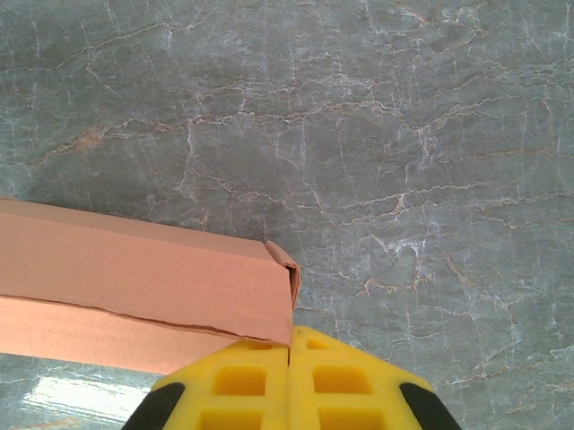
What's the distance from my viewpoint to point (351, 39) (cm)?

22.4

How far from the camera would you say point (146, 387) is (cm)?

20.9

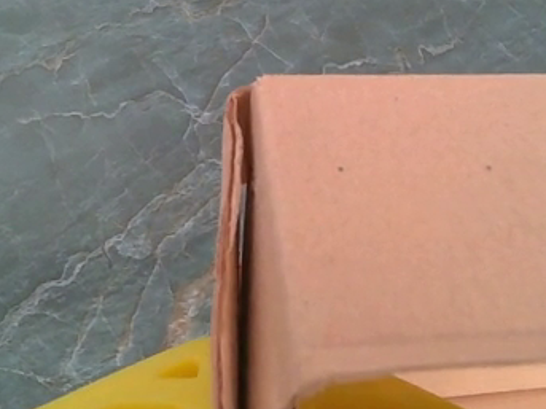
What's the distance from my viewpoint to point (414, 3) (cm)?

22.2

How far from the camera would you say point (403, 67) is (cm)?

21.3

